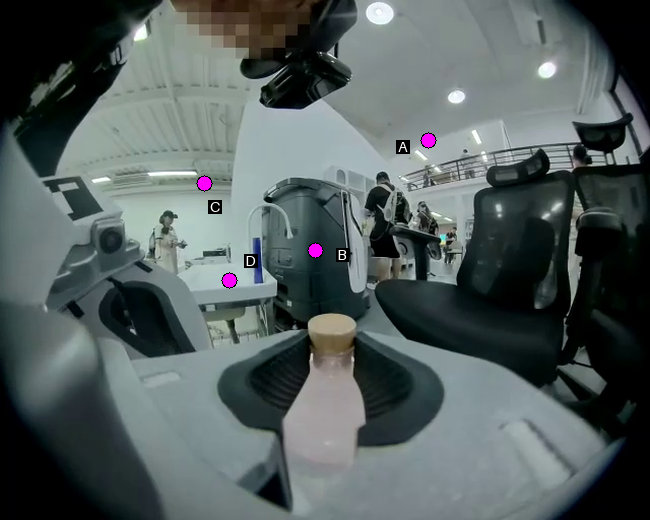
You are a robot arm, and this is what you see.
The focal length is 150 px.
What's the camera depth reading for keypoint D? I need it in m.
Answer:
approximately 0.58 meters
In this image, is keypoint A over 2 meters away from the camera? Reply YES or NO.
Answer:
YES
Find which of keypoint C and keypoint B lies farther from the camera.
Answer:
keypoint C
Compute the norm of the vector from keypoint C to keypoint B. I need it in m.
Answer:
approximately 4.51 meters
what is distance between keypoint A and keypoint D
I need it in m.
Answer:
approximately 7.88 meters
